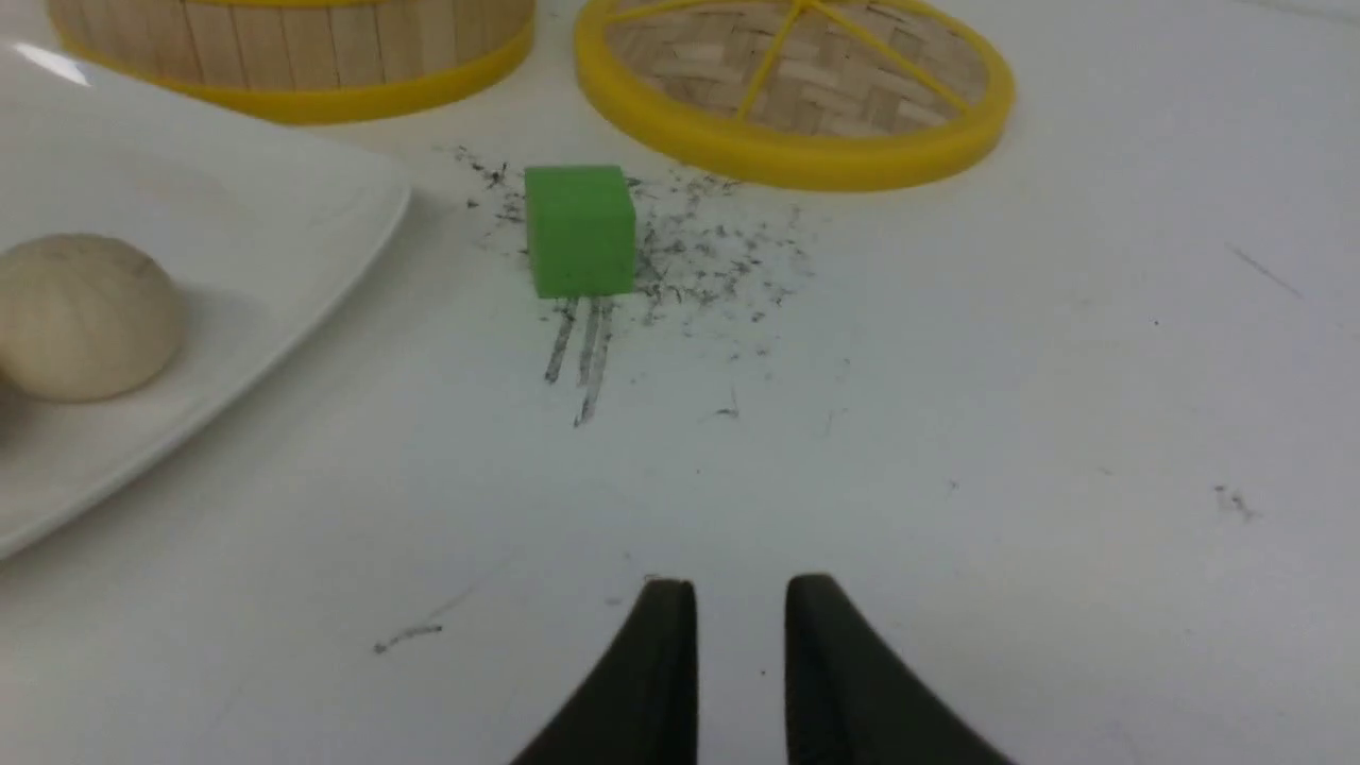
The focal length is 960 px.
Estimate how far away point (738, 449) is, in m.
0.298
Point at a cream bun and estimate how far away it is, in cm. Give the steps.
Pixel: (86, 318)
Endpoints: (94, 234), (94, 402)
Size in the image = 402 - 234 = 168 px
Actual size: about 4.7 cm
Distance = focal length * actual size / size in the image = 960 * 4.7 / 168 = 26.9 cm
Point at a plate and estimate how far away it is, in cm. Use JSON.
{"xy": [267, 224], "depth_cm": 34.9}
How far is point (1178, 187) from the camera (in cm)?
44.9
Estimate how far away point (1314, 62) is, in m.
0.586
